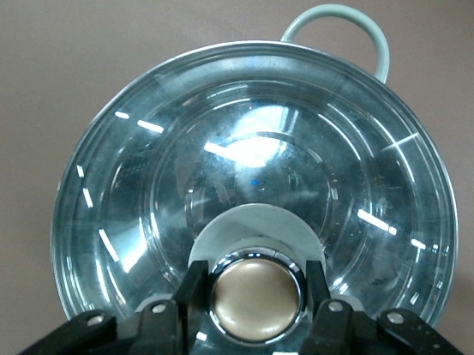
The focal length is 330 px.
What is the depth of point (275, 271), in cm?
14.1
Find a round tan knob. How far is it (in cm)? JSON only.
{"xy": [255, 292], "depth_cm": 14.0}
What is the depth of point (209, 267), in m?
0.158
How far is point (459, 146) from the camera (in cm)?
34.5
